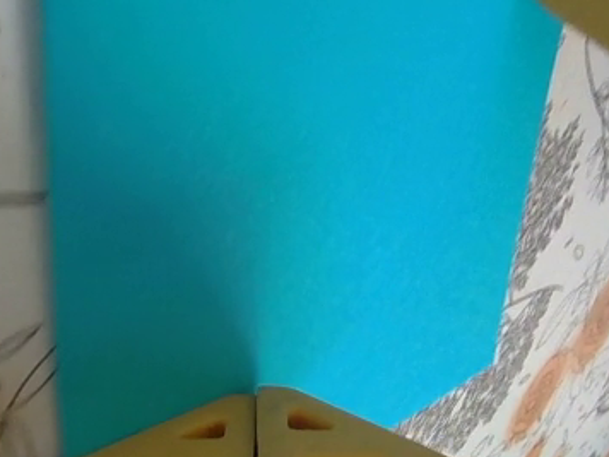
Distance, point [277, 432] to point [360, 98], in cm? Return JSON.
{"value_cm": 4.1}

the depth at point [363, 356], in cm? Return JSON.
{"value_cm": 11.3}

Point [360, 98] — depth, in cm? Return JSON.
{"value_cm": 8.5}

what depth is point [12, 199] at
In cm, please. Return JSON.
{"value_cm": 5.6}

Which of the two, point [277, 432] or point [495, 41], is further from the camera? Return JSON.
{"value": "point [495, 41]"}

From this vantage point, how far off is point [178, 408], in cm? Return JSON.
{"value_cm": 8.3}

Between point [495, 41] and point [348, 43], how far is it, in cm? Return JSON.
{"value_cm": 3.6}

